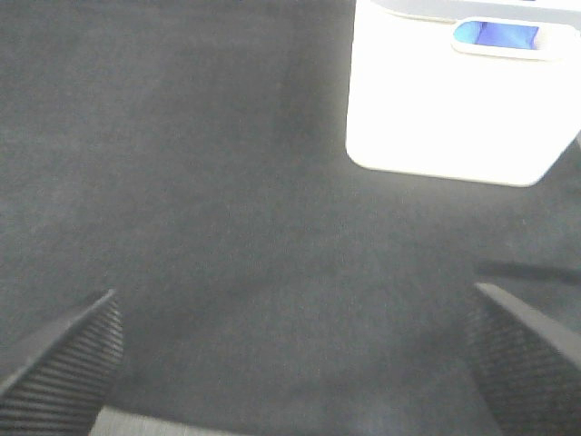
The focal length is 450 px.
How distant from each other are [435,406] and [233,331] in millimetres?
178

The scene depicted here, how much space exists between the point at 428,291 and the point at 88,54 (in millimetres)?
543

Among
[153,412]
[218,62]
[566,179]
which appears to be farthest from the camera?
[218,62]

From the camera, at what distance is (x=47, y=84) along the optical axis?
595 millimetres

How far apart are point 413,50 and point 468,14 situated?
0.159ft

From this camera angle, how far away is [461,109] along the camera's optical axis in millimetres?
428

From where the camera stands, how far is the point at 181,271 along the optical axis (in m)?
0.439

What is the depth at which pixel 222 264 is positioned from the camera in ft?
1.459

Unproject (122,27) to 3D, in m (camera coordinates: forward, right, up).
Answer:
(0.677, -0.249, 0.258)

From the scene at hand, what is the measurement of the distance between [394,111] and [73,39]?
19.05 inches

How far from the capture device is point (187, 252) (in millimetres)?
451

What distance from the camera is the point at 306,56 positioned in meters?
0.651

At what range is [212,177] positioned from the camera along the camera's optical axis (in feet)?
1.680

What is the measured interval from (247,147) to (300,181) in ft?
0.263

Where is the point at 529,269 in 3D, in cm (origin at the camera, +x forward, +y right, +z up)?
(45.1, 23.5, -6.6)

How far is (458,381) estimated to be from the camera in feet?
1.258

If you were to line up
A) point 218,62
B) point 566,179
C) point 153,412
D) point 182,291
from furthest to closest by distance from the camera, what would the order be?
point 218,62 → point 566,179 → point 182,291 → point 153,412

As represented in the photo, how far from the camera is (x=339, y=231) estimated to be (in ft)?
1.550

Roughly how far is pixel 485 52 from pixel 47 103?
0.504 meters

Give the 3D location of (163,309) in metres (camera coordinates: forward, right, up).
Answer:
(0.415, -0.115, -0.097)

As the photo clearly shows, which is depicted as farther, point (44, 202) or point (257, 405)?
point (44, 202)

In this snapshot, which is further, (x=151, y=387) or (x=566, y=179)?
(x=566, y=179)

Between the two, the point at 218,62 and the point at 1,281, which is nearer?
the point at 1,281
